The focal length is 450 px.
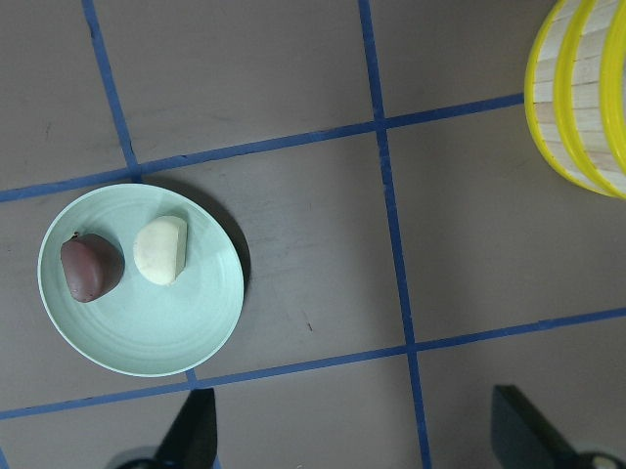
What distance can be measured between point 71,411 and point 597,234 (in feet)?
1.940

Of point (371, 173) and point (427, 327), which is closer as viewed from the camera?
point (371, 173)

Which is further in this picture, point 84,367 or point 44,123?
point 84,367

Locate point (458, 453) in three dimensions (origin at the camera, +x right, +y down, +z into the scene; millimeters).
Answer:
(162, 253, 519)

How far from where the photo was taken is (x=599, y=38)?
314 mm

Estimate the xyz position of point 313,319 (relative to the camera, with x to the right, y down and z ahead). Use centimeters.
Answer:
(-0.4, 9.1, 47.6)

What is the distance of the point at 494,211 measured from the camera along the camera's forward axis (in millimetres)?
449

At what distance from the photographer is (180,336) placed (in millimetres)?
473

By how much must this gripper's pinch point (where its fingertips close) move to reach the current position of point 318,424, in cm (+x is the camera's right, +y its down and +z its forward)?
(-1.1, 15.6, 34.7)

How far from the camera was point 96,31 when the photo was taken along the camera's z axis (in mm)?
406

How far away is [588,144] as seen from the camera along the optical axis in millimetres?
352

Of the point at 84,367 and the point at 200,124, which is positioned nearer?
the point at 200,124

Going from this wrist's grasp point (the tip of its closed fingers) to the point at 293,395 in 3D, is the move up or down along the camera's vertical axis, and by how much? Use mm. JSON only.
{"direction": "down", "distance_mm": 120}

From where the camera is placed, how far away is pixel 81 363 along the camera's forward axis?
48.7cm

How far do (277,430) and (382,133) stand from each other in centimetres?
34.4

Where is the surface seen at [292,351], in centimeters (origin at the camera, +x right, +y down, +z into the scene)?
(-2.6, 12.6, 48.5)

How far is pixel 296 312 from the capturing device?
18.66 inches

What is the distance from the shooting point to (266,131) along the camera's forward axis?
16.87 inches

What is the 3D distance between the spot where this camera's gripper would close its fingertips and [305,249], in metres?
0.301

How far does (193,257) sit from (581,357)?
427mm

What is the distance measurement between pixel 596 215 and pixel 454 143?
164 millimetres

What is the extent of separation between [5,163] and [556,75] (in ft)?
1.645

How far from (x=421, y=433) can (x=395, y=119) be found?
347 millimetres

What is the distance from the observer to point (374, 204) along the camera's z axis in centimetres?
44.7

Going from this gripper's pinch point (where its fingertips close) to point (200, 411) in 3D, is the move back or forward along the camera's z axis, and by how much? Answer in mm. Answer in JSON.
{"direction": "back", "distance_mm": 31}
